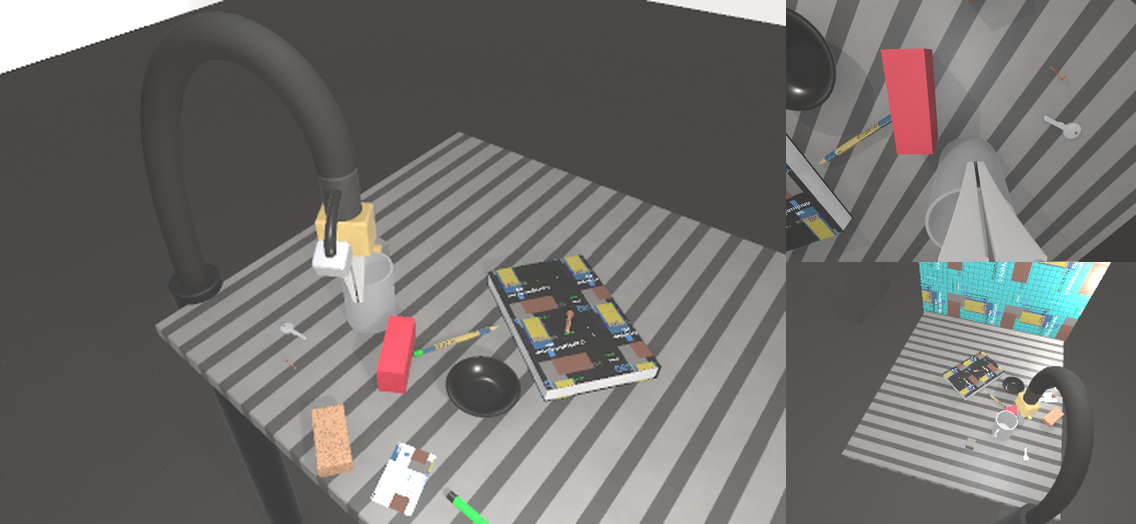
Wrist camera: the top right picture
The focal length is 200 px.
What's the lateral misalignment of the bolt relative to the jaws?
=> Right by 9.7 cm
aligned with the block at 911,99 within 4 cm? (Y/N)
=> N
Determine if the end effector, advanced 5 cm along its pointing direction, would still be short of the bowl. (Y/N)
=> Y
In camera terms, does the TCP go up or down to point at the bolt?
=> Up
